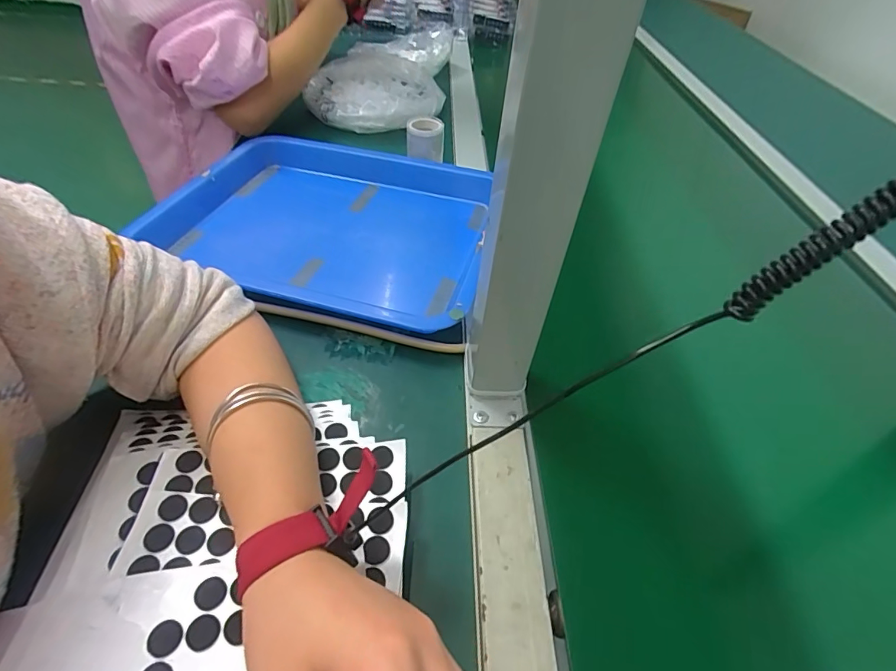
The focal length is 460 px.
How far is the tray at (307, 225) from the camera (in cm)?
49.4
